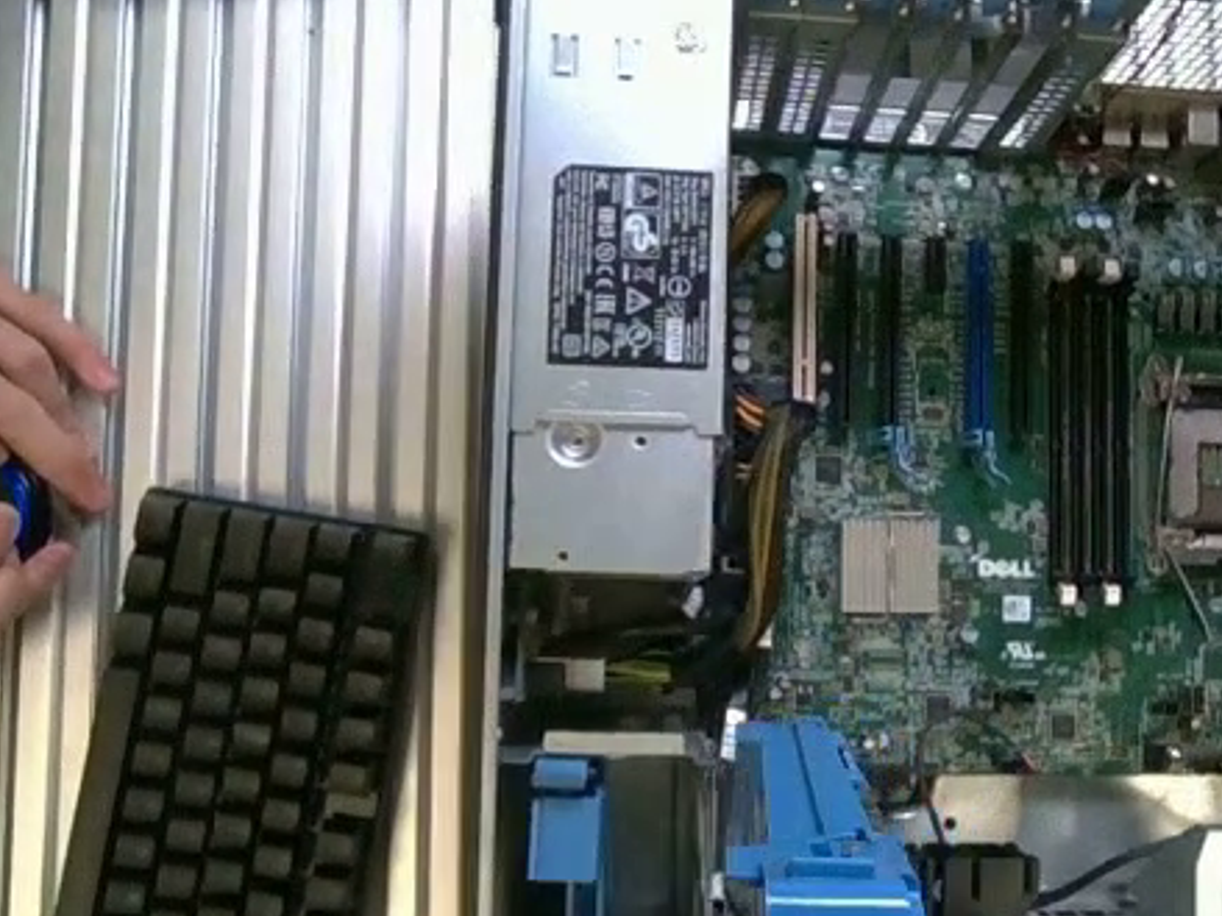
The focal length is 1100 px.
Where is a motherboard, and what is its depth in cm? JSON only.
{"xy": [1092, 524], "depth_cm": 50.5}
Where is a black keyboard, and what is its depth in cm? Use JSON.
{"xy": [251, 705], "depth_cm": 45.7}
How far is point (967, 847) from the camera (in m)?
0.437
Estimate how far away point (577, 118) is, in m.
0.348
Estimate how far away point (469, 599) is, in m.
0.499
